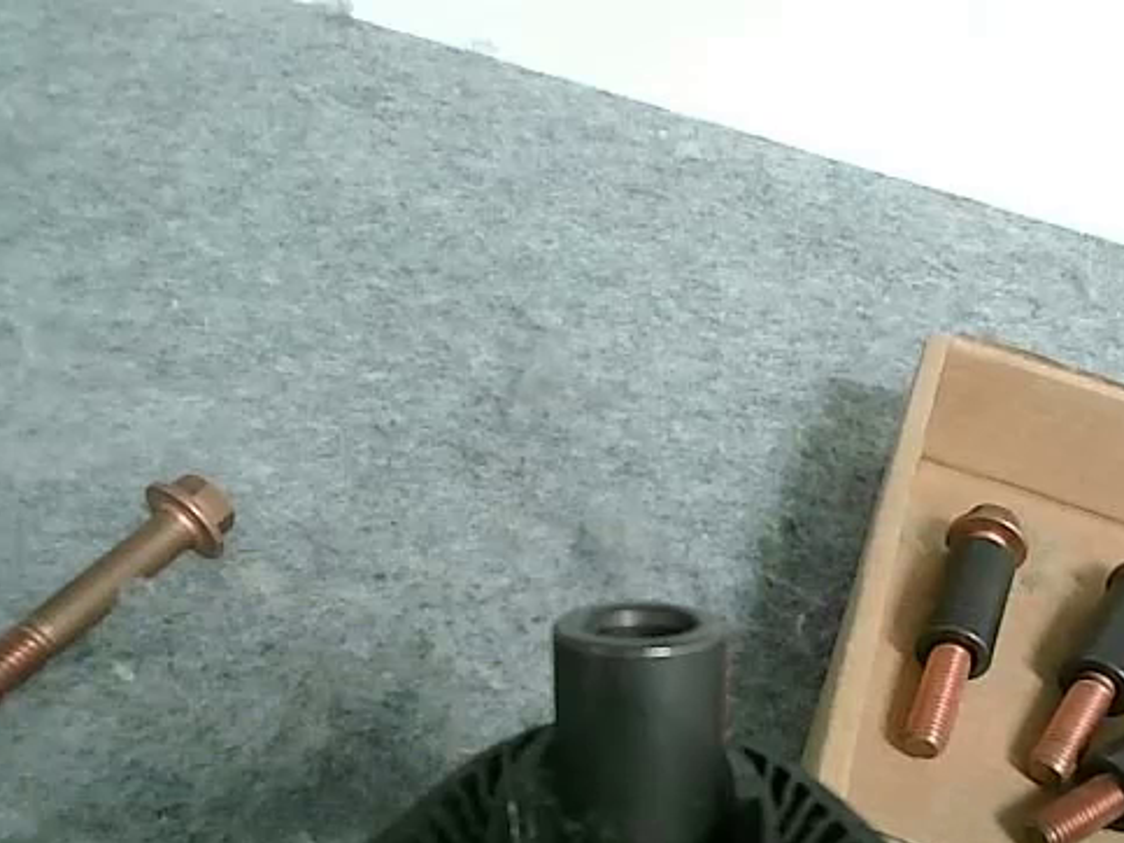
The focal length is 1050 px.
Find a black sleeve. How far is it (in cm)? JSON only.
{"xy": [641, 676], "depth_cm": 10.7}
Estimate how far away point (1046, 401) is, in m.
0.279
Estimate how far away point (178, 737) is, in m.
0.204
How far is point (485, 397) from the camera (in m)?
0.287
